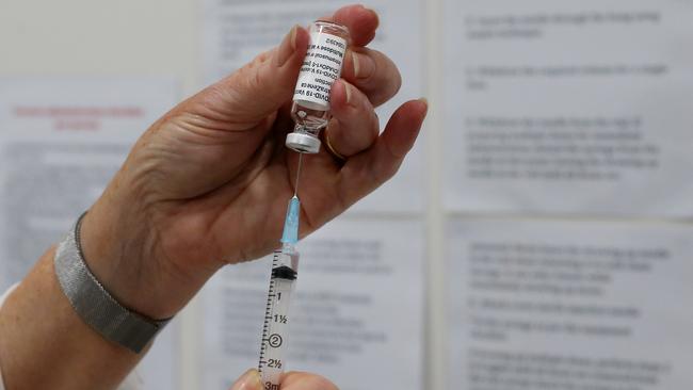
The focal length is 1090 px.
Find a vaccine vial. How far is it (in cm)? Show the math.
Pixel: (317, 84)
Edge pixels: (300, 151), (332, 22)
Apparent size = √((332 − 300)² + (151 − 22)²) = 133 px
Actual size ≈ 4.9 cm
Distance = focal length × actual size ÷ apparent size = 1090 × 4.9 ÷ 133 = 40.2 cm
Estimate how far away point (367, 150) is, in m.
0.44
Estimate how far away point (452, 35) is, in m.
0.59
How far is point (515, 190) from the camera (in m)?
0.58
